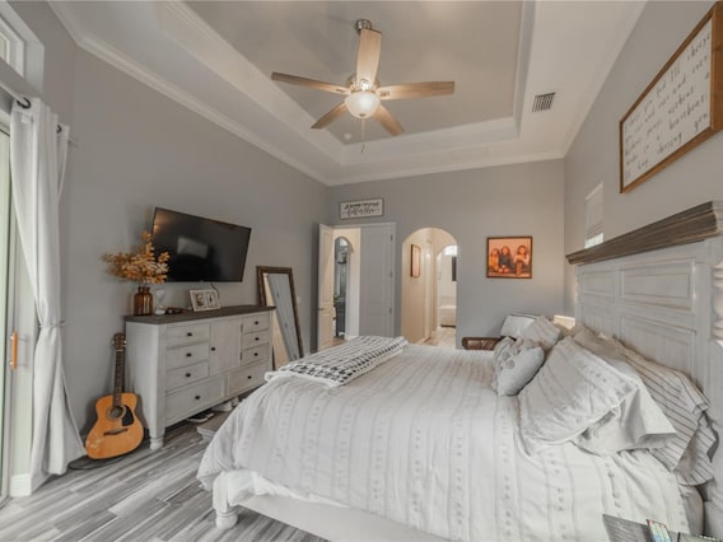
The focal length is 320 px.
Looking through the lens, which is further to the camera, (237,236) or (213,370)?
(237,236)

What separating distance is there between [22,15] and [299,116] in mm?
2280

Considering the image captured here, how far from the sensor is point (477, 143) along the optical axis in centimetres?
396

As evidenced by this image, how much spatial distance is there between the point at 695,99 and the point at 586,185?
1860 mm

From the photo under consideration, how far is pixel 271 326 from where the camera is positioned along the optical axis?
3.54 metres

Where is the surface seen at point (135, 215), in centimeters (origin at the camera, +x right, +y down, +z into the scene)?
(-187, -46, 260)

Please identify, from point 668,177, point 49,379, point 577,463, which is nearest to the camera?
point 577,463

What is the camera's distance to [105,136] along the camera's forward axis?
2386 millimetres

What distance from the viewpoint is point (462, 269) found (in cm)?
454

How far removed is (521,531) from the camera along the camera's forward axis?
1.06m

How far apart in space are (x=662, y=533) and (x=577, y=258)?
1.94 metres

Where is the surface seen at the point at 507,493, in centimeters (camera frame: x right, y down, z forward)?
(50, 77, 109)

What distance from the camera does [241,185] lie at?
145 inches

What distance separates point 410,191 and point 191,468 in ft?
13.8

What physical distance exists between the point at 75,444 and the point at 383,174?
4526 mm

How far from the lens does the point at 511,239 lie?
4.29m

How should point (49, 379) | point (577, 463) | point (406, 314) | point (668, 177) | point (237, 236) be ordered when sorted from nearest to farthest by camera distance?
point (577, 463)
point (668, 177)
point (49, 379)
point (237, 236)
point (406, 314)

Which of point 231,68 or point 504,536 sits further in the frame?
point 231,68

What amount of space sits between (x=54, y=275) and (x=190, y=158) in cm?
165

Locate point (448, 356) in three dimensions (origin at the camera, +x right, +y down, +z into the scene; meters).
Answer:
(0.67, 0.66, 2.42)

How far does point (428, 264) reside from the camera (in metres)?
6.86

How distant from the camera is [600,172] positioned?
2.61 meters

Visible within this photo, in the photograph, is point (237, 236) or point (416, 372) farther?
point (237, 236)
